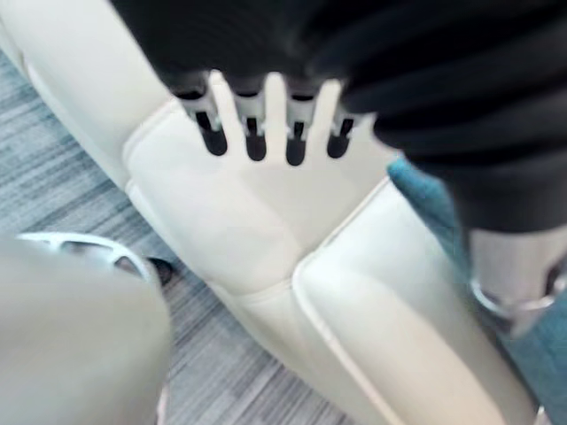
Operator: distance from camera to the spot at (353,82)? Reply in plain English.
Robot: The spot at (353,82) appears at a camera distance of 6.1 centimetres.
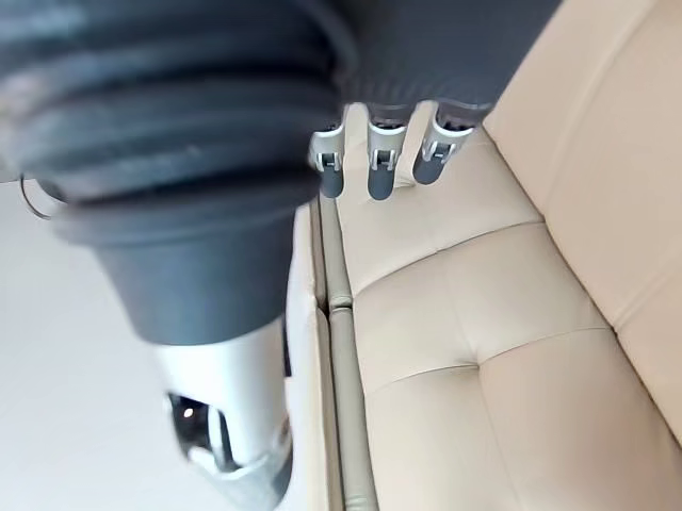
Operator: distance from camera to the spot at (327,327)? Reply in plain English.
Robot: The spot at (327,327) appears at a camera distance of 71.9 centimetres.
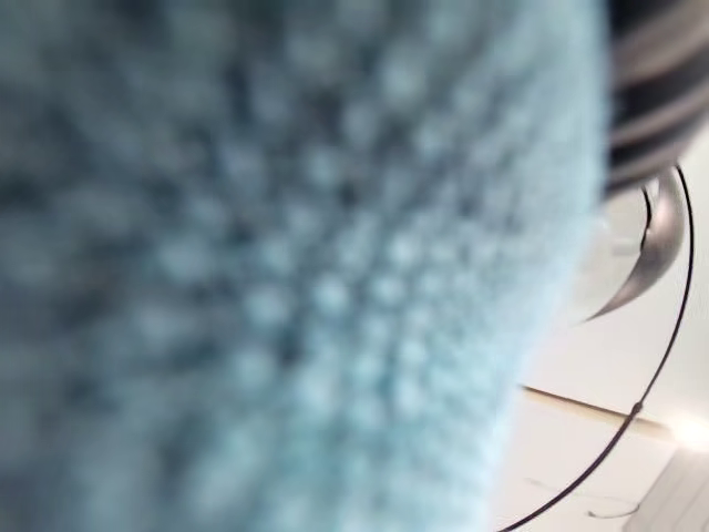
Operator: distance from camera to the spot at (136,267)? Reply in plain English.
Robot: The spot at (136,267) appears at a camera distance of 3.6 centimetres.
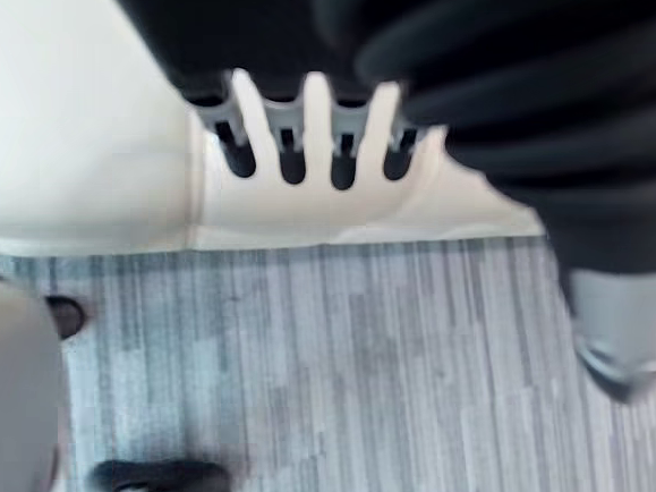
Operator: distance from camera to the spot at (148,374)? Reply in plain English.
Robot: The spot at (148,374) appears at a camera distance of 52.2 centimetres.
